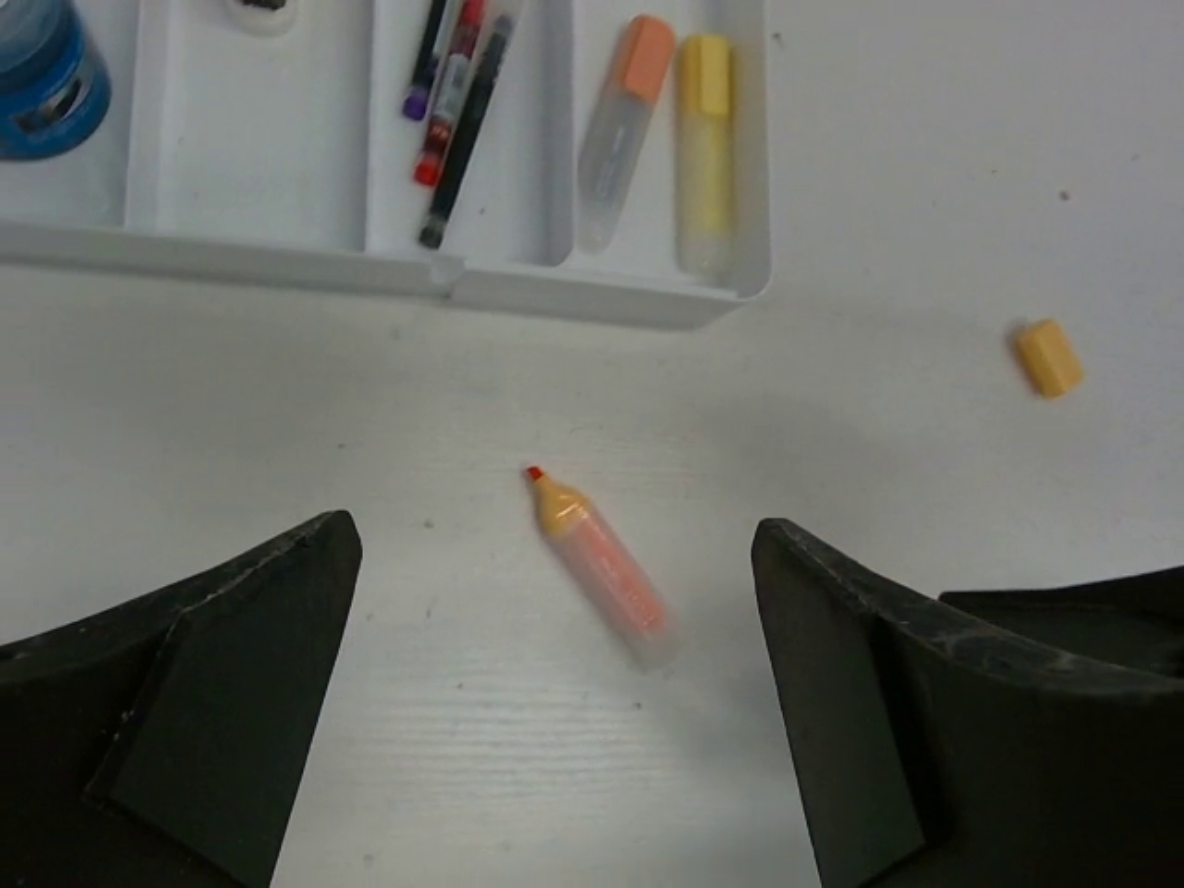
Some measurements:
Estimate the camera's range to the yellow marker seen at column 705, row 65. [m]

0.341 m

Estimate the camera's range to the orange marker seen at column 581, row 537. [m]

0.308 m

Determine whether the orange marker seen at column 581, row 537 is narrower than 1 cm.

no

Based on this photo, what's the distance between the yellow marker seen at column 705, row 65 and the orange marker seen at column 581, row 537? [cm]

22.9 cm

